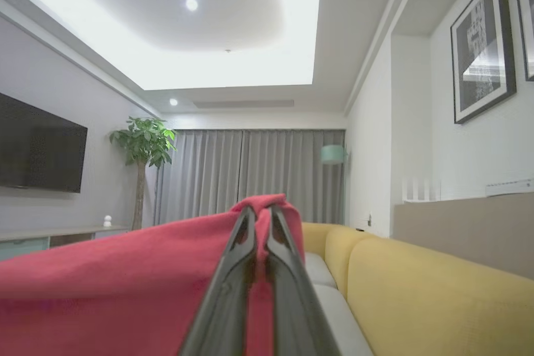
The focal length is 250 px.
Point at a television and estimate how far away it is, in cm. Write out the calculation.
Location: (5, 143)
Edge pixels: (3, 185), (12, 97)
Size in pixels = √((12 − 3)² + (185 − 97)²) = 88 px
Physical size ≈ 69.2 cm
Distance = focal length × physical size ÷ size in pixels = 250 × 69.2 ÷ 88 = 196.6 cm
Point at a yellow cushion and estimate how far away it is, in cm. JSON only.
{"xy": [438, 305], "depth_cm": 55.7}
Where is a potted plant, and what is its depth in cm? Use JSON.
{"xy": [143, 140], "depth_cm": 310.8}
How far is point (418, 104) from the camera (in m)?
1.716
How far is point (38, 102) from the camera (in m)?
2.172
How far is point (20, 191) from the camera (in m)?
2.041
